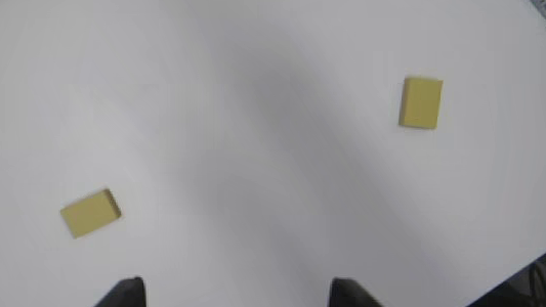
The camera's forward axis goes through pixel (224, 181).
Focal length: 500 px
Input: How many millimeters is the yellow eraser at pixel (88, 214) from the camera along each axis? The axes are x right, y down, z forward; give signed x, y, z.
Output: -89, 22, 329
